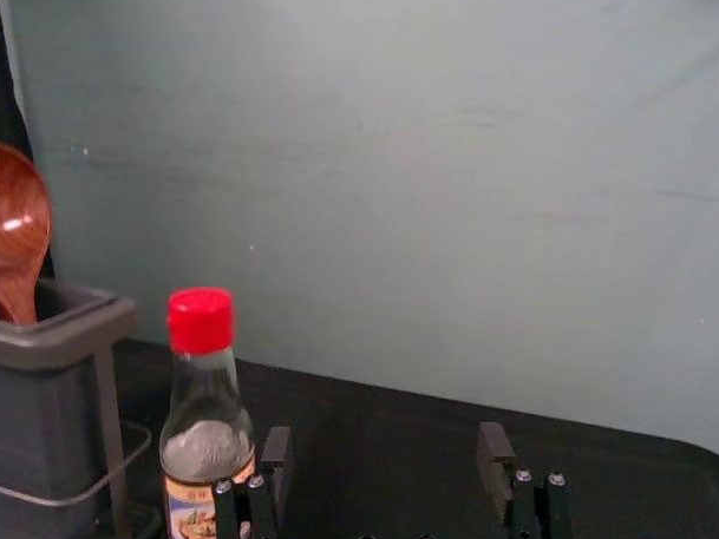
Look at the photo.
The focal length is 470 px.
- pixel [463, 152] range from camera: 68 centimeters
- shallower of pixel [670, 85] and pixel [146, 376]: pixel [146, 376]
- distance between pixel [605, 44] and pixel [281, 164]: 48 centimeters
- depth reading for pixel [661, 487]: 36 centimeters
- pixel [281, 164] z-depth: 75 centimeters
- closer: pixel [605, 44] or pixel [194, 494]: pixel [194, 494]
- distance between pixel [194, 494] and pixel [146, 376]: 28 centimeters
- 3D dist pixel [661, 487] to pixel [463, 152]: 48 centimeters
